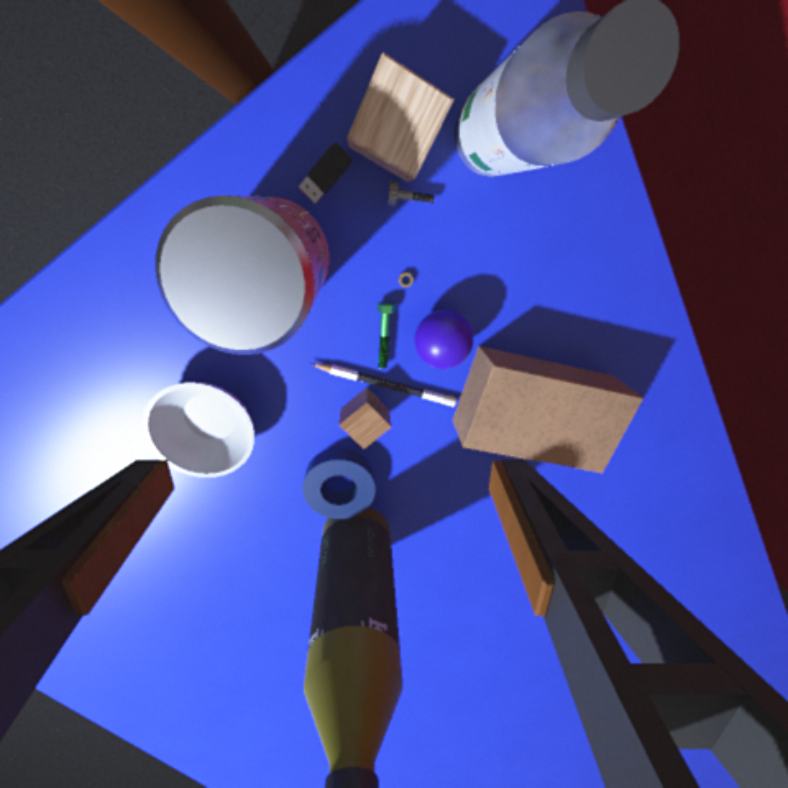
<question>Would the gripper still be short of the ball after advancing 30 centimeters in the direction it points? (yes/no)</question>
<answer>no</answer>
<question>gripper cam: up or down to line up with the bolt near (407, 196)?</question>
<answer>up</answer>
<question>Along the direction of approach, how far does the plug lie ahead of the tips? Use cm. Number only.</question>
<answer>22.9</answer>
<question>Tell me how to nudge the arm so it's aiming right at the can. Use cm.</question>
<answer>left: 5.3; up: 2.1</answer>
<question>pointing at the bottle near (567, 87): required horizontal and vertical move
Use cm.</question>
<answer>right: 7.6; up: 8.6</answer>
